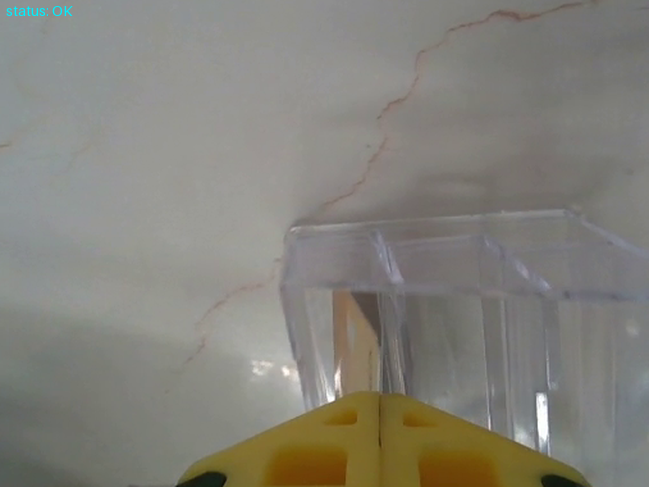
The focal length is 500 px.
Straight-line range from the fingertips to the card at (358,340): 8.7 cm.
